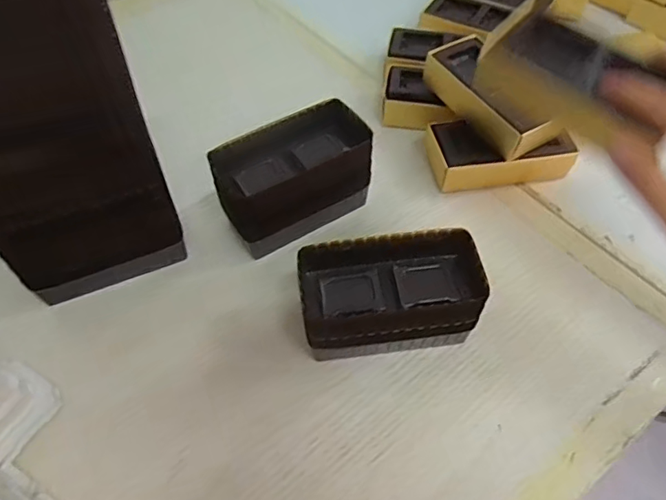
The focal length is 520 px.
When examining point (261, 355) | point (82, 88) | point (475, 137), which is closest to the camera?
point (82, 88)

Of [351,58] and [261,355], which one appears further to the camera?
[351,58]

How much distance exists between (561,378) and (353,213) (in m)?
0.20

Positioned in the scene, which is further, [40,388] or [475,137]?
[475,137]

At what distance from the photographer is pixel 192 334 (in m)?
0.39

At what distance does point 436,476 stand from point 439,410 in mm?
40

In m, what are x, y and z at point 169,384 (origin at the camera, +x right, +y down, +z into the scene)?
(-0.113, 0.093, 0.362)

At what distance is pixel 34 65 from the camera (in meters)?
0.27

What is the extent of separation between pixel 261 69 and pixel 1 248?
31.6cm

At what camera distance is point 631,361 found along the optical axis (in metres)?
0.36

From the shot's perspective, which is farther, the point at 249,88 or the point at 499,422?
the point at 249,88

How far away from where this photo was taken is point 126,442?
0.34 meters

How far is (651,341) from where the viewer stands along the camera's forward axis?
0.37m

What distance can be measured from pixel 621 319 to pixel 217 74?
17.31 inches

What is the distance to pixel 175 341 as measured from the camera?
15.00 inches

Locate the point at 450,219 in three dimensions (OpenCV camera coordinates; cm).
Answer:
(9.8, -2.6, 43.8)

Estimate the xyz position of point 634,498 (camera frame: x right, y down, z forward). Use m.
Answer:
(0.561, 0.461, 0.974)

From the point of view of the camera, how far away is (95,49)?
0.29 meters

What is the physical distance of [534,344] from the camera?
0.37m

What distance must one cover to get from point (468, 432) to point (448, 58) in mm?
302

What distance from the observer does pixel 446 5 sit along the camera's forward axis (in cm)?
57.3

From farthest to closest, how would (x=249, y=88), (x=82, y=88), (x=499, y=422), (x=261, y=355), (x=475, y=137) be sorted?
(x=249, y=88) > (x=475, y=137) > (x=261, y=355) > (x=499, y=422) > (x=82, y=88)

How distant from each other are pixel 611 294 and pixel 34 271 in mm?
416
